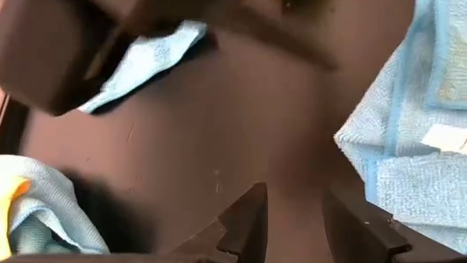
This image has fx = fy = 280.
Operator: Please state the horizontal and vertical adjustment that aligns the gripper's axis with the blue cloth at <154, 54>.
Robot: Left: 132 millimeters / up: 49 millimeters.
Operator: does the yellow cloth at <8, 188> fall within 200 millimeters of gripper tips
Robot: No.
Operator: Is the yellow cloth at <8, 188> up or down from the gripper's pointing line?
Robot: Down.
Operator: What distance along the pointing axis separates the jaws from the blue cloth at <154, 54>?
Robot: 214 millimeters.
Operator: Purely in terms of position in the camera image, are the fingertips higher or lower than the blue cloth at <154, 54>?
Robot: Lower.
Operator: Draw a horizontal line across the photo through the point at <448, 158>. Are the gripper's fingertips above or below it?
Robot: Below.
